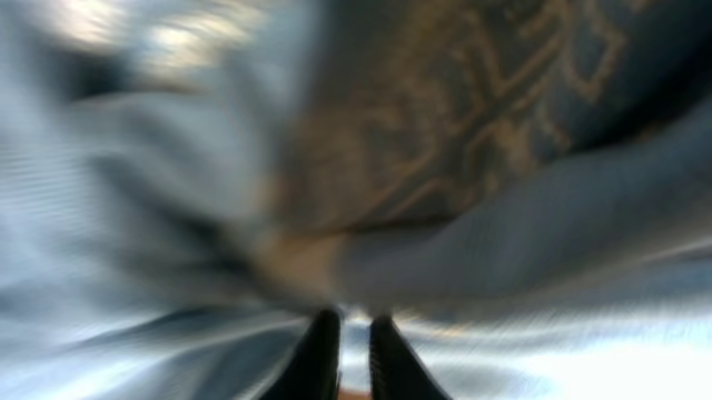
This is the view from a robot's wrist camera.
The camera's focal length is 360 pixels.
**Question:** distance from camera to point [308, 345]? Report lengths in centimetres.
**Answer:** That's 7.2 centimetres.

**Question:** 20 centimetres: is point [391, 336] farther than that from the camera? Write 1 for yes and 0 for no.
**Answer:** 0

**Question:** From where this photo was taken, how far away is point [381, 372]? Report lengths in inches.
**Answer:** I'd say 2.6 inches.

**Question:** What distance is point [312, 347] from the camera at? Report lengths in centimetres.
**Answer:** Depth: 7.1 centimetres.

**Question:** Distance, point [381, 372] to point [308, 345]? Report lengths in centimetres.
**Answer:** Somewhere around 1.6 centimetres.

